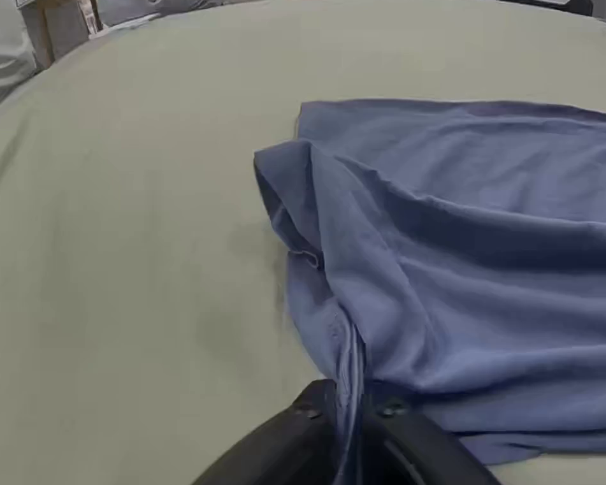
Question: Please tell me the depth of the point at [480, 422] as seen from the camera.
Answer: About 11 centimeters.

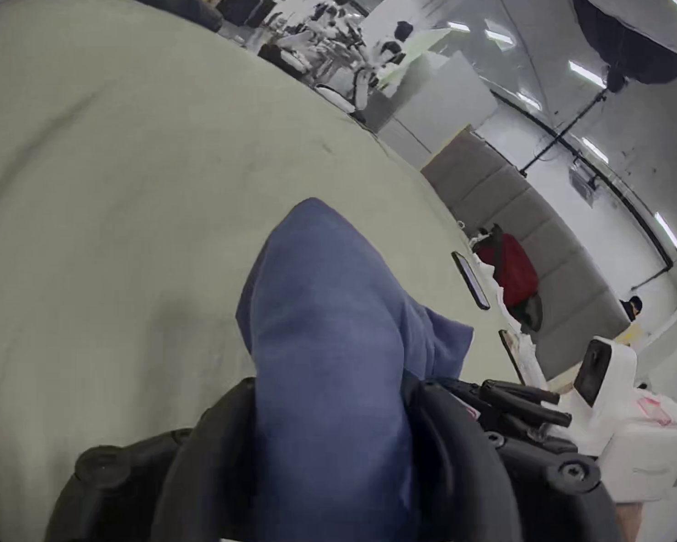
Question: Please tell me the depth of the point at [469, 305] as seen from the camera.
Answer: About 47 centimeters.

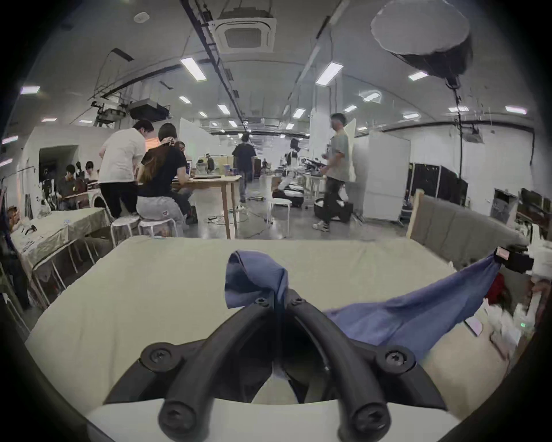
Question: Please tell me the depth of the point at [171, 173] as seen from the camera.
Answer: About 116 centimeters.

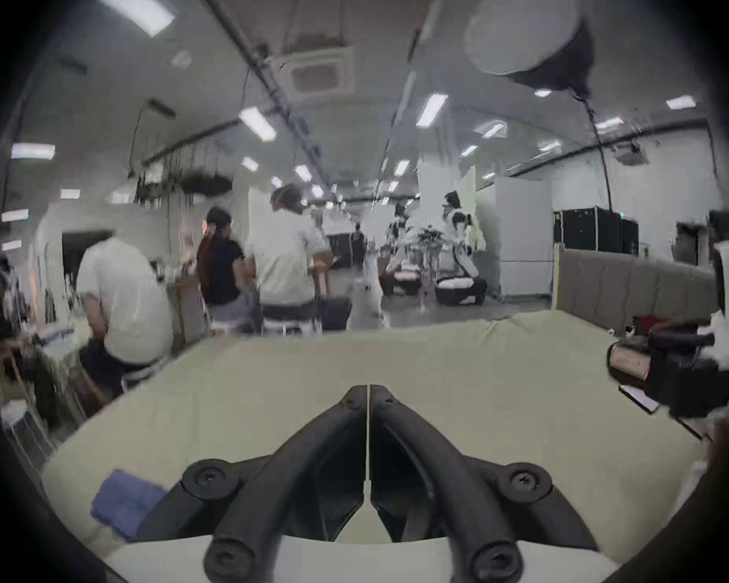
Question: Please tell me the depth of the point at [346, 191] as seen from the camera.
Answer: About 749 centimeters.

